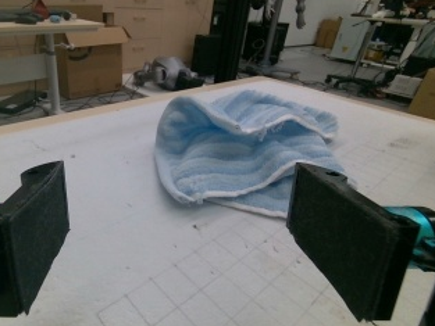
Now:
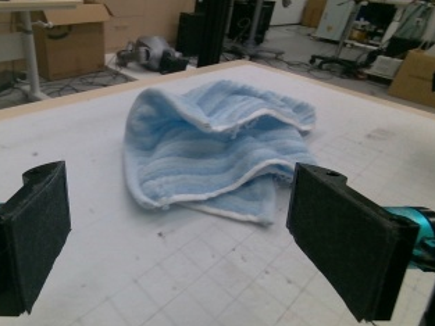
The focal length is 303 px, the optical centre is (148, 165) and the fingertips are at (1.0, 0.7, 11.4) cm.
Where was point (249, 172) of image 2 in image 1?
[276, 172]
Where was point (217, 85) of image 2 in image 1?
[242, 94]
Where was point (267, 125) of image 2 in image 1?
[291, 131]
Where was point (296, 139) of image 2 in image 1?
[320, 144]
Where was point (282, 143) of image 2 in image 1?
[307, 148]
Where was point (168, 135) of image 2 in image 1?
[197, 139]
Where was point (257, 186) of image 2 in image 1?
[285, 186]
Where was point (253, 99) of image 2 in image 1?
[277, 107]
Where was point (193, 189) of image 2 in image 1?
[225, 186]
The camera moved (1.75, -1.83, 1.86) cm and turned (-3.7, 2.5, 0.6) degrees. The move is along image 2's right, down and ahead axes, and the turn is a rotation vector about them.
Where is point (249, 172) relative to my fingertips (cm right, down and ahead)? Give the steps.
In image 1: (276, 172)
Lens distortion: small
Corrected for the turn = (276, 172) rotated by (3.7, -2.5, -0.6) degrees = (261, 151)
Disparity in y = 151 − 172 = -21 px
Pixels from centre = 151 − 165 = -14 px
Depth = (focal length × move down − pixels from centre × move ahead) / disparity = (303 × (-1.83) − (-14) × 1.86) / (-21) = (-554.49 − (-26.04)) / (-21) = -528.45 / (-21) = 25.2 cm
Right of the camera = (x − centre x) × depth / focal length = (249 − 148) × 25.2 / 303 = 8.4 cm
Down from the camera = (y − centre y) × depth / focal length = (172 − 165) × 25.2 / 303 = 0.6 cm
Offset = (right, down, depth) − fingertips = (8.4, 0.6, 25.2) − (1.0, 0.7, 11.4) = (7.4, -0.1, 13.8) cm
Between the fingers? no
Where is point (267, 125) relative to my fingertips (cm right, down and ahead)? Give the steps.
In image 1: (291, 131)
Lens distortion: small
Corrected for the turn = (291, 131) rotated by (3.7, -2.5, -0.6) degrees = (276, 110)
Disparity in y = 110 − 125 = -15 px
Pixels from centre = 110 − 165 = -55 px
Depth = (focal length × move down − pixels from centre × move ahead) / disparity = (303 × (-1.83) − (-55) × 1.86) / (-15) = (-554.49 − (-102.3)) / (-15) = -452.19 / (-15) = 30.1 cm
Right of the camera = (x − centre x) × depth / focal length = (267 − 148) × 30.1 / 303 = 11.8 cm
Down from the camera = (y − centre y) × depth / focal length = (125 − 165) × 30.1 / 303 = -4.0 cm
Offset = (right, down, depth) − fingertips = (11.8, -4.0, 30.1) − (1.0, 0.7, 11.4) = (10.8, -4.7, 18.7) cm
Between the fingers? no
